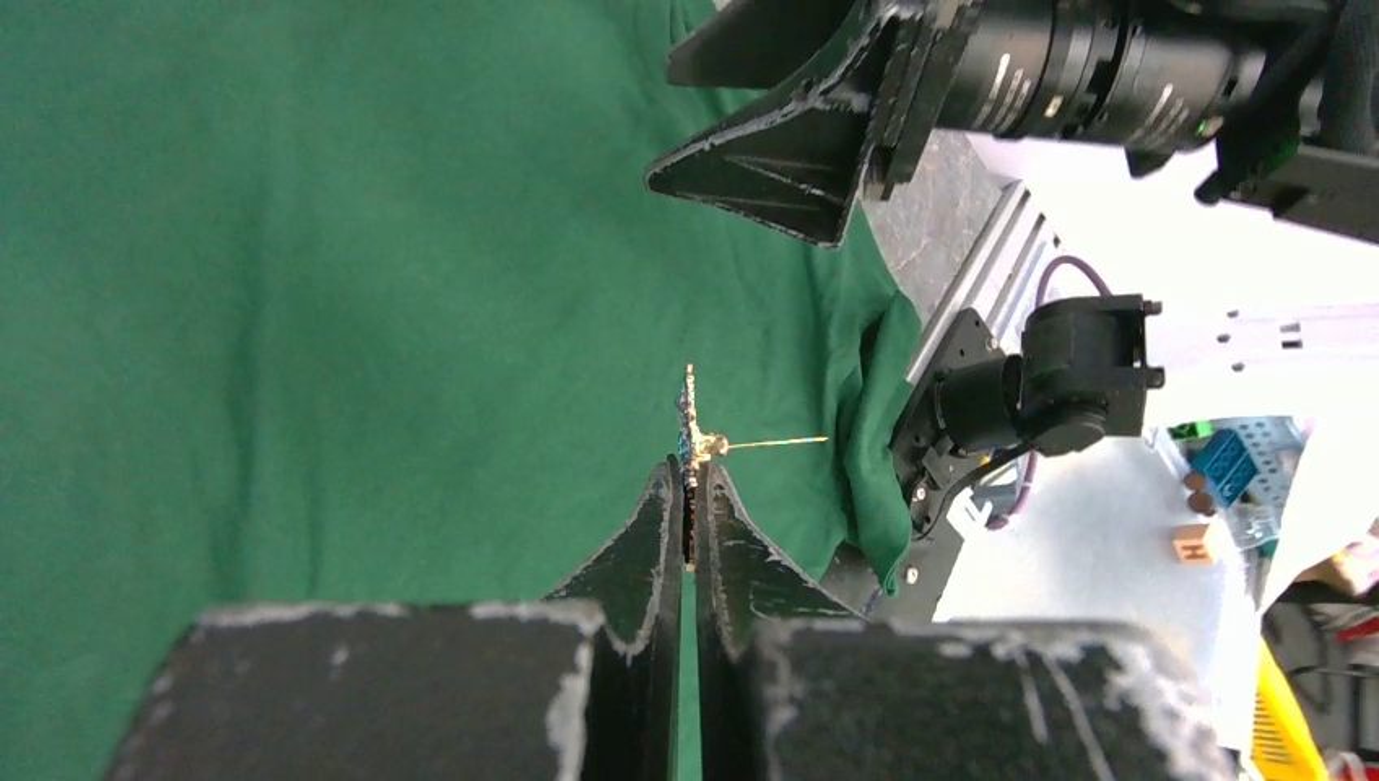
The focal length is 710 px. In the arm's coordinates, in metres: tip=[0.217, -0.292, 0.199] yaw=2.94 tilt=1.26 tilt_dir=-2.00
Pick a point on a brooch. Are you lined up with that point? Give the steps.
Brooch: at (690, 428)
Spot straight below the gripper: (438, 548)
Error right in the image ≈ -0.007 m (as if seen from straight overhead; perspective puts the point's pixel right of the landing spot)
Error up in the image ≈ 0.009 m
Image right, in the arm's axes = (cos(yaw), sin(yaw)) = (cos(2.94), sin(2.94)) = (-0.980, 0.200)
Image up, in the arm's axes = (-sin(yaw), cos(yaw)) = (-0.200, -0.980)
Move = error right × image right + error up × image up = -0.007 × (-0.980, 0.200) + 0.009 × (-0.200, -0.980) = (0.005, -0.010) m
Goal = tip + move = (0.217, -0.292) + (0.005, -0.010) = (0.222, -0.302) m
Length of the move = √(0.005² + (-0.010)²) = 0.011 m
Lined up (within 0.02 m)? 0.011 < 0.02, so yes
